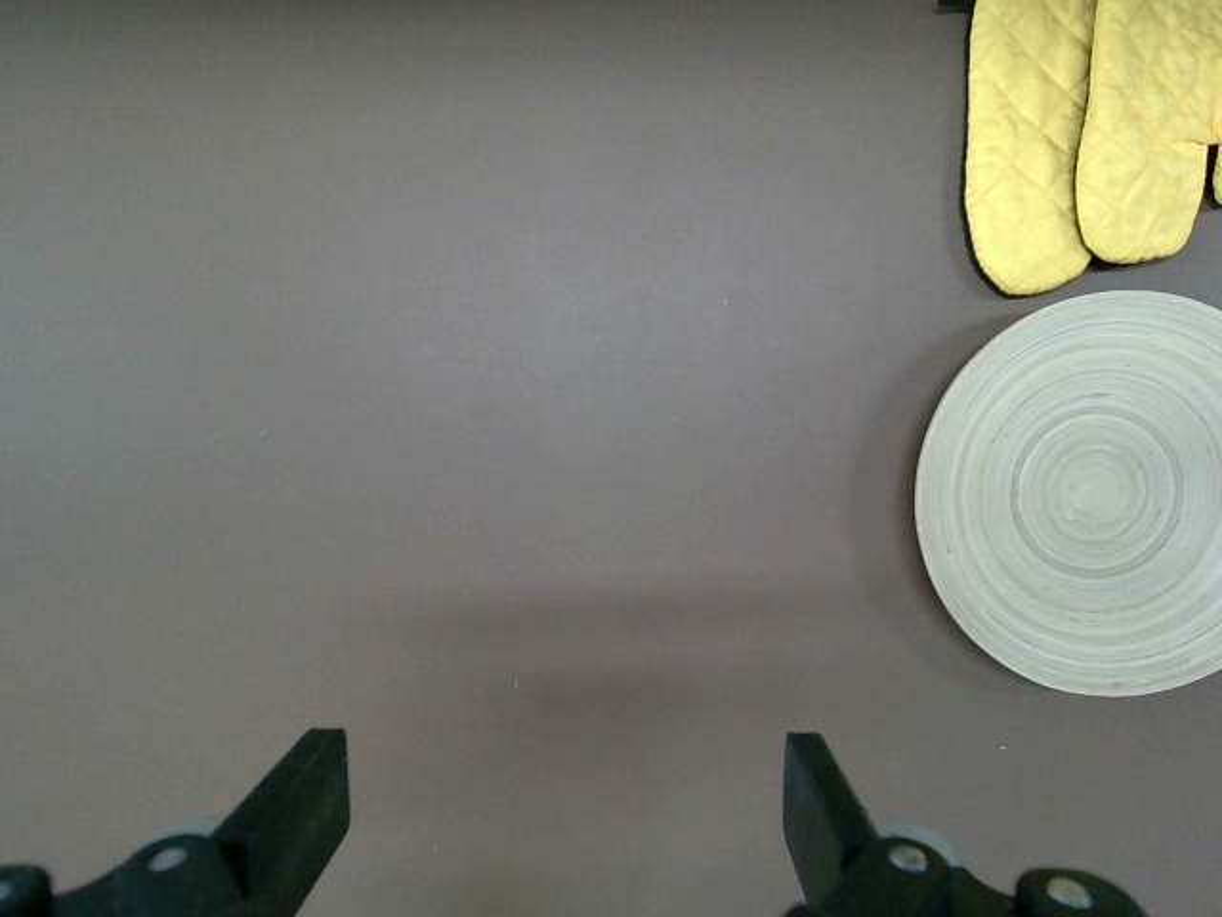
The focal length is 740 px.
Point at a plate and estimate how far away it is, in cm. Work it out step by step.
Position in the image: (1072, 463)
Edges: (1068, 300), (1068, 690)
Size in pixels = 690 - 300 = 390 px
Physical size: about 28.8 cm
Distance = focal length * physical size / size in pixels = 740 * 28.8 / 390 = 54.6 cm
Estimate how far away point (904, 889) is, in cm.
9.8
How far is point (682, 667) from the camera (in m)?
0.58
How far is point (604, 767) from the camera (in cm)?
58.7
